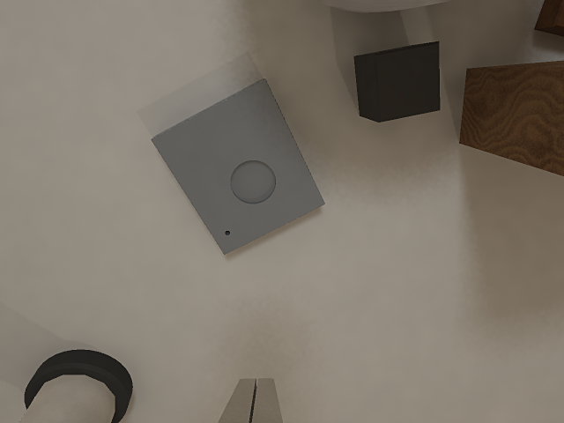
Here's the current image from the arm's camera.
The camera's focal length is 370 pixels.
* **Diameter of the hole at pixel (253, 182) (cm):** 3.5
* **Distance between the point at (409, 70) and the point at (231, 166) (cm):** 14.1
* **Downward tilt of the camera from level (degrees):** 68
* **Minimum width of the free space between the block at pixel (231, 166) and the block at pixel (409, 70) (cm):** 5.6
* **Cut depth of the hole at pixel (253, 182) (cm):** 0.4
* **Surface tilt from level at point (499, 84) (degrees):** 90
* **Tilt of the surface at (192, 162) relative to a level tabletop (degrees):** 0
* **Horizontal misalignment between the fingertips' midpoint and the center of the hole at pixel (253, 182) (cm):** 0.9
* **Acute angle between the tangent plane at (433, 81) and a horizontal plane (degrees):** 0
